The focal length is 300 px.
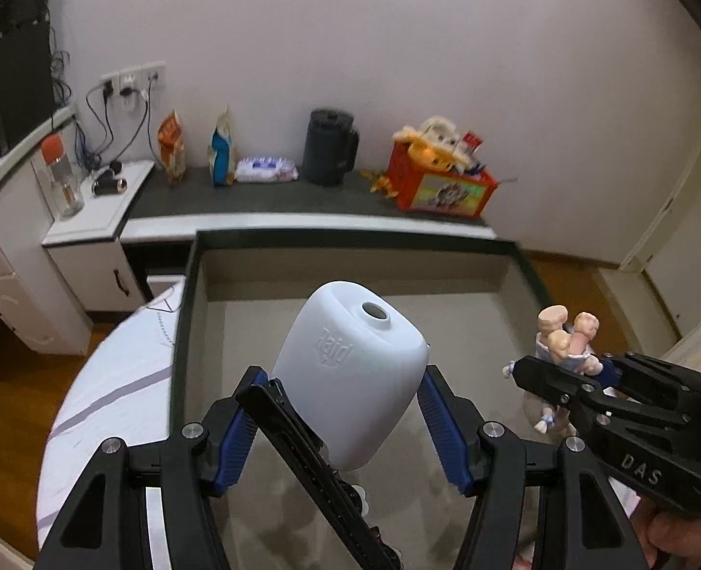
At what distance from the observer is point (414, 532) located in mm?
133

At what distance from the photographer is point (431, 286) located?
10.26 inches

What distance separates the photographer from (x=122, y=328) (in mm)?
180

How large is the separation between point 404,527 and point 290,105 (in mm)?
988

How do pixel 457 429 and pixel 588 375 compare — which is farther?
pixel 588 375

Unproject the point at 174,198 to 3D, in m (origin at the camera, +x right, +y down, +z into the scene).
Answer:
(-0.511, -0.257, 0.734)

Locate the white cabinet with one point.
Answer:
[101,218]

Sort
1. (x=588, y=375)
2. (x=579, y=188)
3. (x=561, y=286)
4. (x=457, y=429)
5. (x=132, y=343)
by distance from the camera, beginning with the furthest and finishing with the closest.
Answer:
(x=561, y=286), (x=579, y=188), (x=132, y=343), (x=588, y=375), (x=457, y=429)

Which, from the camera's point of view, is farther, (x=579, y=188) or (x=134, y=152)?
(x=579, y=188)

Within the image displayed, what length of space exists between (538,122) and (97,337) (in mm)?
1944

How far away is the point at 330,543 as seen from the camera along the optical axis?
12.2 centimetres

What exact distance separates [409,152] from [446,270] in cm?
66.5

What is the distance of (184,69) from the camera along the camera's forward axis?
60.3cm

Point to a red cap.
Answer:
[53, 148]

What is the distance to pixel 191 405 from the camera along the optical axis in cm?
13.6

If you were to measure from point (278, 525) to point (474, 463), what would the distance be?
5.16 inches

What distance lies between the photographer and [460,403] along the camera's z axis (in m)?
0.086

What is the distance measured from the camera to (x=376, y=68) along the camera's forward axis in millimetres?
739

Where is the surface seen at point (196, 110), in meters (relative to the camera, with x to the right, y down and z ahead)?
(-0.471, -0.549, 0.720)
